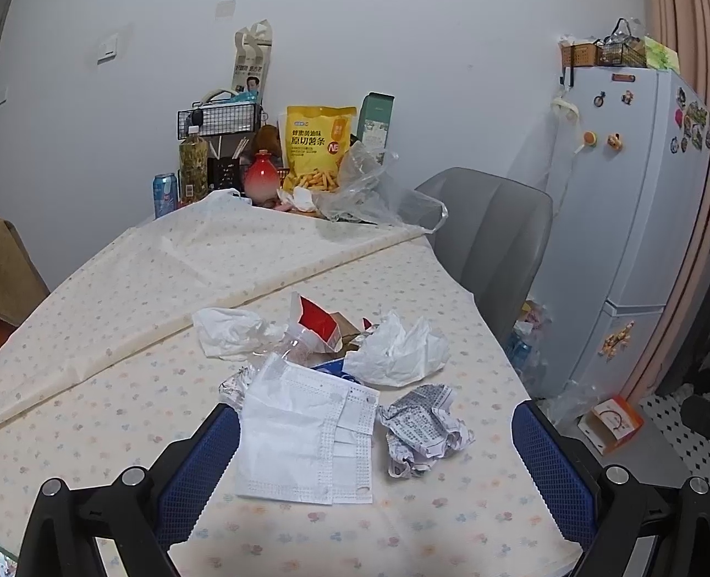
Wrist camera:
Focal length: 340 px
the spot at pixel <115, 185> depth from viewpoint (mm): 1027
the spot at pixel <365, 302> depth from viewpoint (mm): 458
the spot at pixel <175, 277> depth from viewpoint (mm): 476
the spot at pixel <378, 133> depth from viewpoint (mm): 1039
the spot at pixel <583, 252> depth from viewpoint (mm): 1042
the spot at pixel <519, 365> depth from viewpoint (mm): 1124
